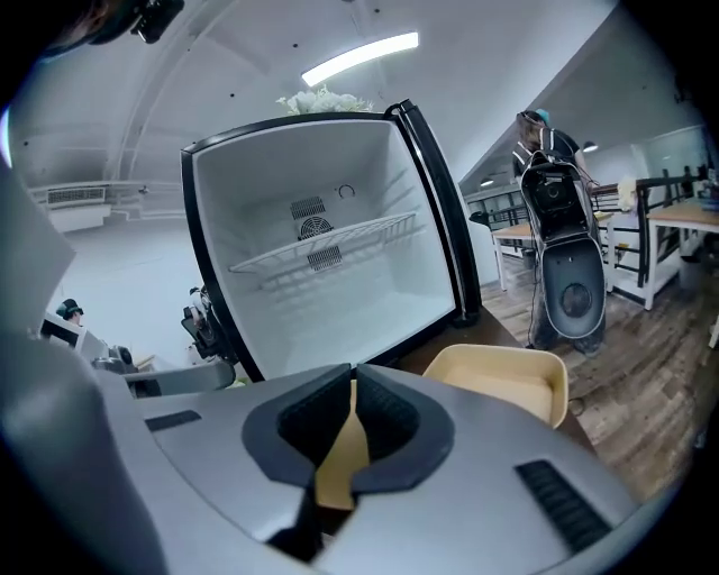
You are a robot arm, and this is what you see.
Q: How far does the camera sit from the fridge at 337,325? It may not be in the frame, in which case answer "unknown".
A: 0.442 m
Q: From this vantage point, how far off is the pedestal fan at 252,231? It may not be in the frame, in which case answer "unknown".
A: unknown
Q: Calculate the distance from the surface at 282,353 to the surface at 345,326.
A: 0.164 m
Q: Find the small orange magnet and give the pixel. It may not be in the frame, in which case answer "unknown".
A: unknown
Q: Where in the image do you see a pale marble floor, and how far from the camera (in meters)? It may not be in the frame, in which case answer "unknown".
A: unknown
